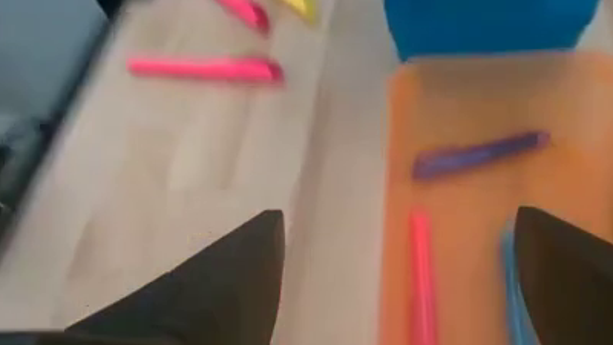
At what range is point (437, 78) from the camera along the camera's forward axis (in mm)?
270

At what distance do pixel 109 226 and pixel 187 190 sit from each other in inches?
2.15

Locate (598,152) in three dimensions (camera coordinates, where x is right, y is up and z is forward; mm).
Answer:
(172, 11, 275)

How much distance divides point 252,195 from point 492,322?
16.2 centimetres

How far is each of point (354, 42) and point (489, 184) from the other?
15.6cm

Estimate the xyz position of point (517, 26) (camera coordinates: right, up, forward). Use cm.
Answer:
(12.3, 8.5, 27.4)

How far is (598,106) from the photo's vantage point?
10.39 inches

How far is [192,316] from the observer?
64mm

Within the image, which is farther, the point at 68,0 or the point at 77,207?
the point at 68,0

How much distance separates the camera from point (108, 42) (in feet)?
1.455

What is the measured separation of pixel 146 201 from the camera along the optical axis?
0.343 metres

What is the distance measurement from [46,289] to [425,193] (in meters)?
0.240

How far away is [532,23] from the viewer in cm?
27.1

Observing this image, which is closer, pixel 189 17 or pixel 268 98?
pixel 268 98

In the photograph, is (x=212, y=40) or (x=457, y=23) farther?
(x=212, y=40)

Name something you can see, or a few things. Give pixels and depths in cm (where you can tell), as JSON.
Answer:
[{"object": "purple stick", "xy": [477, 154], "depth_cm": 29.3}, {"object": "blue stick", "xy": [520, 310]}, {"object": "pink stick", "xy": [422, 287], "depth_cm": 26.6}]

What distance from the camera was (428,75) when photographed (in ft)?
0.881

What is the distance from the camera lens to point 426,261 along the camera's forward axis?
273mm
